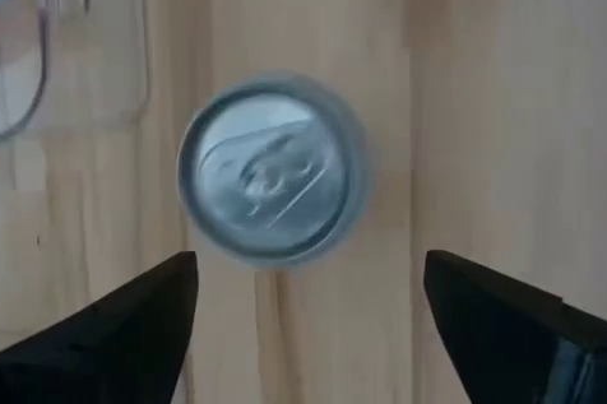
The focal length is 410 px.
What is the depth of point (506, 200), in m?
0.23
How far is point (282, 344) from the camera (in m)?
0.26
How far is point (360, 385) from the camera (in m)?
0.25
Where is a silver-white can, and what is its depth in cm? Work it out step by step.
Location: (273, 162)
Edge pixels: (256, 79), (289, 263)
Size in pixels = √((289 - 256)² + (263 - 79)²) = 187 px
Real size ≈ 5.8 cm
Distance from the camera = focal length · real size / size in pixels = 410 · 5.8 / 187 = 12.7 cm
